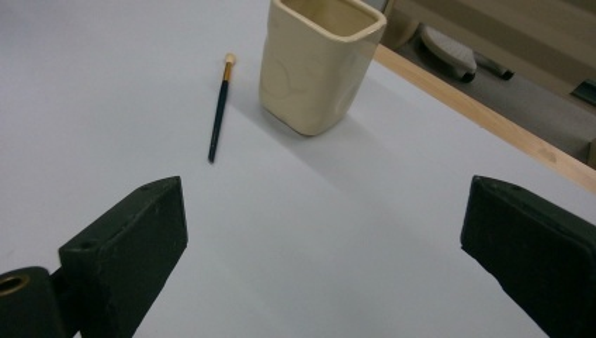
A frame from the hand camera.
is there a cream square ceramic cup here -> Yes.
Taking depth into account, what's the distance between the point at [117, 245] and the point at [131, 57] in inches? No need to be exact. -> 13
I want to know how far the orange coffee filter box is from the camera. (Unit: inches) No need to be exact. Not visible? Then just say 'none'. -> none
